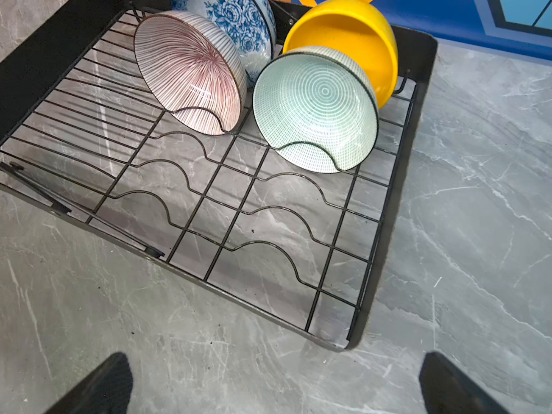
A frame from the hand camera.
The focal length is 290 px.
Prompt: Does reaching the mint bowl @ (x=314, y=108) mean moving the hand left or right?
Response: Right

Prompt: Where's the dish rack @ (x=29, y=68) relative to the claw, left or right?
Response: Left

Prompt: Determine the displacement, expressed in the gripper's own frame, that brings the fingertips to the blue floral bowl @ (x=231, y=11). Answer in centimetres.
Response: Left: 5.1 centimetres; up: 12.4 centimetres; forward: 32.0 centimetres

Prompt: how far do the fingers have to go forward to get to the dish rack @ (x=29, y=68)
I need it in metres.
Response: 0.285 metres

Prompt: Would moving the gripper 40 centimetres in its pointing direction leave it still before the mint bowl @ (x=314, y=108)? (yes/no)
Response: No

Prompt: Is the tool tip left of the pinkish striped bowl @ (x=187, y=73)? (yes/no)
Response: No

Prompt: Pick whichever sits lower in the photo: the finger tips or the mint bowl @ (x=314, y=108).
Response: The finger tips

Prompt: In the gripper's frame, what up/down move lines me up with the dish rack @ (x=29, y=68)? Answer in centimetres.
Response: Up: 7.1 centimetres

